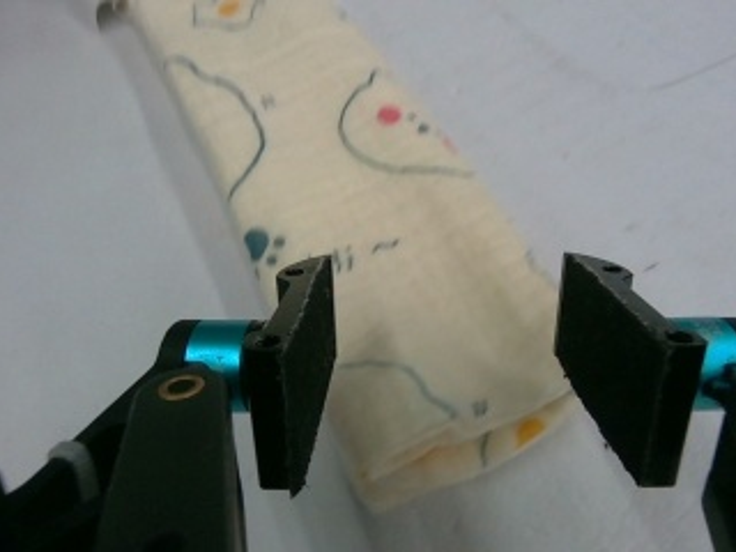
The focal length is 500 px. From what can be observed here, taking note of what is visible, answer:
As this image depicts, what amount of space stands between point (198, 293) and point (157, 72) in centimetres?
11.8

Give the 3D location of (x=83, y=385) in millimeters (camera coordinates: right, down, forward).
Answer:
(-81, 31, 147)

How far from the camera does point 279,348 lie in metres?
0.068

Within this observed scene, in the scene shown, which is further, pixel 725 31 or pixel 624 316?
pixel 725 31

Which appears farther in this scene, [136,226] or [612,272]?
[136,226]

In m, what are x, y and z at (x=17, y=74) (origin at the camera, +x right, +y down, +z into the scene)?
(-0.156, -0.090, 0.230)

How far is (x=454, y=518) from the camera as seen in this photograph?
0.117 metres

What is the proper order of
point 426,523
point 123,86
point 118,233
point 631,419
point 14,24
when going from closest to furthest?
1. point 631,419
2. point 426,523
3. point 118,233
4. point 123,86
5. point 14,24

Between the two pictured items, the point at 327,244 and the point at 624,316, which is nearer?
the point at 624,316

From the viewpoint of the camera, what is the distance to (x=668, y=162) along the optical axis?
0.163 meters

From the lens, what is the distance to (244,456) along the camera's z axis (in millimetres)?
111

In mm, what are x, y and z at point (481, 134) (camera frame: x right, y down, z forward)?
(41, -51, 179)

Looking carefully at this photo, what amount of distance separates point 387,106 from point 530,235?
0.208 ft

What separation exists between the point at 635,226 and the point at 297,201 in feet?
0.342

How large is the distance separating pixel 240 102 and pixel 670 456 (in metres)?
0.168

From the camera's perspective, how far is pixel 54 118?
0.211 metres

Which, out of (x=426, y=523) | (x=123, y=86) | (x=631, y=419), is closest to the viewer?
(x=631, y=419)

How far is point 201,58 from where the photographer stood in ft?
0.642

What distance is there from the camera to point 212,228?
0.171 metres

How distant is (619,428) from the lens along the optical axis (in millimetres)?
76

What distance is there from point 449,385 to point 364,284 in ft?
0.108

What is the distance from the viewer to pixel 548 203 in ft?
0.524

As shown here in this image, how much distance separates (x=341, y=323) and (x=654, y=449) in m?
0.070
